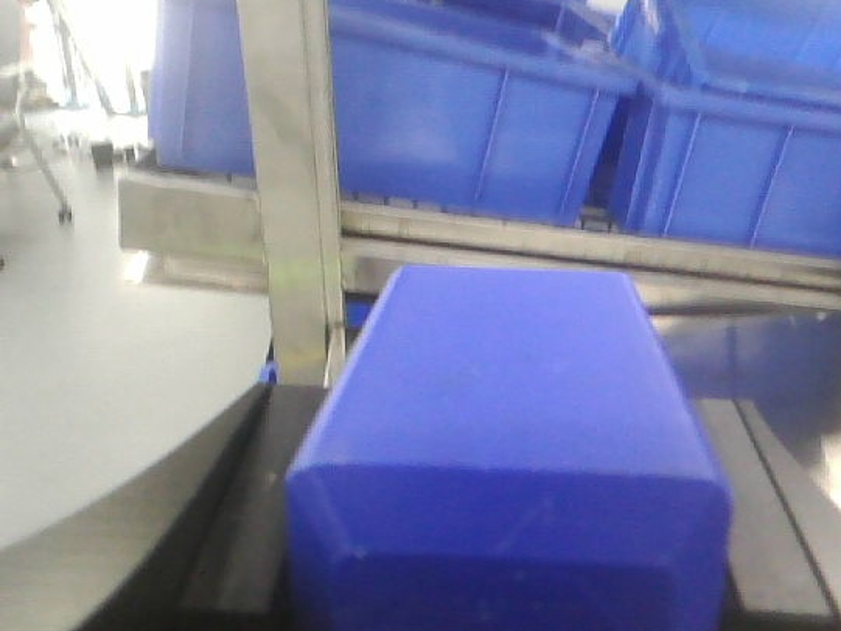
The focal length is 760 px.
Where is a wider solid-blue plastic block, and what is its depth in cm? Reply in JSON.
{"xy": [509, 491], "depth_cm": 7.1}
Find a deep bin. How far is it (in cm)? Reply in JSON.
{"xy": [468, 111], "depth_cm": 76.1}
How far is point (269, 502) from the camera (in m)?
0.088
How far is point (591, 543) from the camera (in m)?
0.071
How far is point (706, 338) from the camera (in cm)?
71.5
